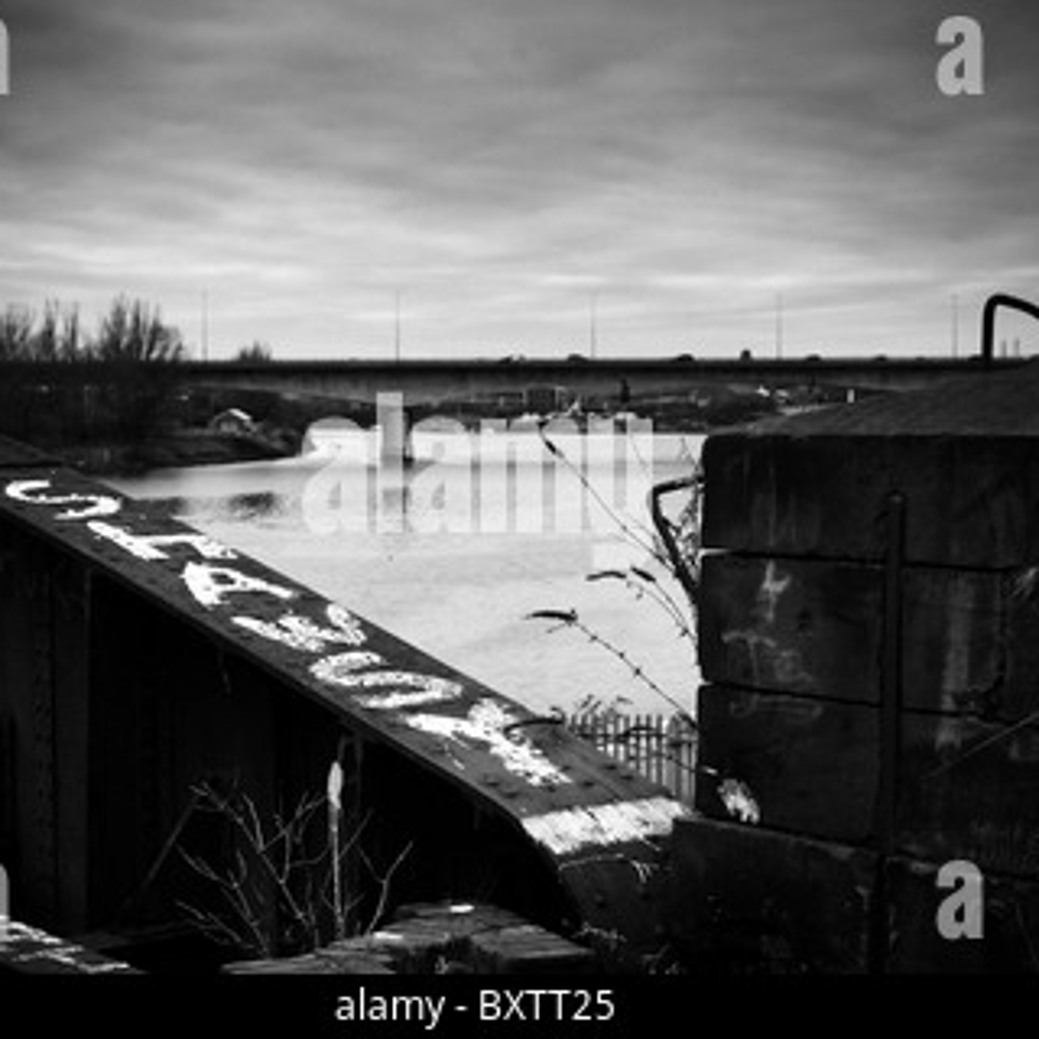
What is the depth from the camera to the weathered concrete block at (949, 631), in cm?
363.9
